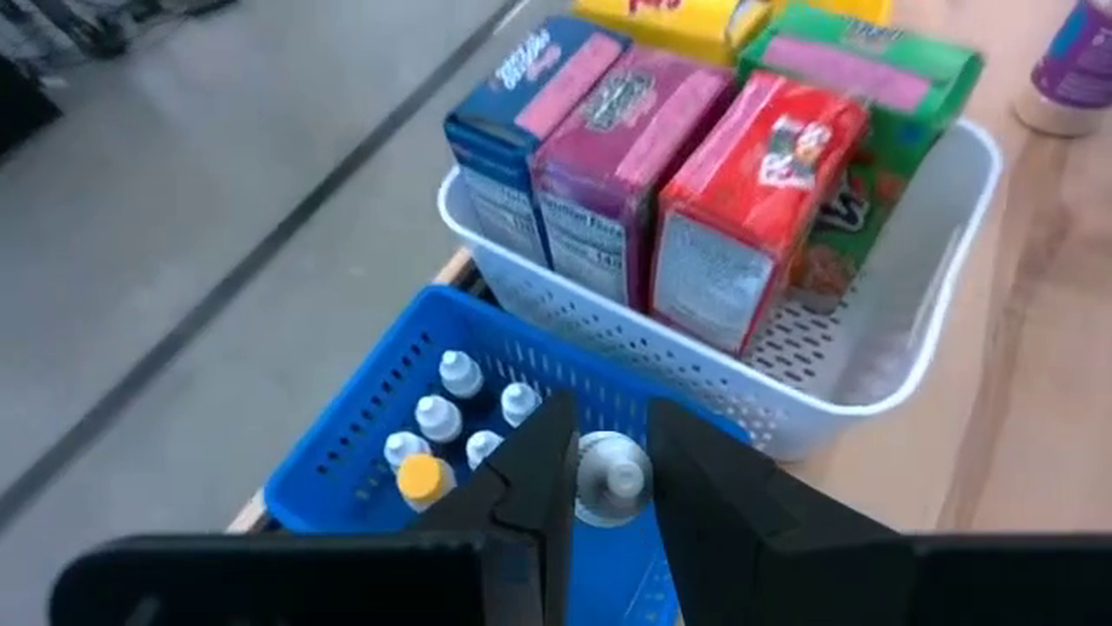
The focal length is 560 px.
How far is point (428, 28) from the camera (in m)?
1.923
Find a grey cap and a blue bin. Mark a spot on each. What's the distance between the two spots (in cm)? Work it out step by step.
Grey cap: pixel (610, 482), depth ~ 9.8 cm
Blue bin: pixel (376, 409), depth ~ 24.1 cm
Gap in the image plane ~ 8.9 cm
Depth gap = 24.1 - 9.8 = 14.3 cm
Straight-line distance = sqrt(gap in the image plane**2 + depth gap**2) = sqrt(8.9**2 + 14.3**2) = 16.8 cm
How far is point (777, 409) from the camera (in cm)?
19.4
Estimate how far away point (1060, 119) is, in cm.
31.6
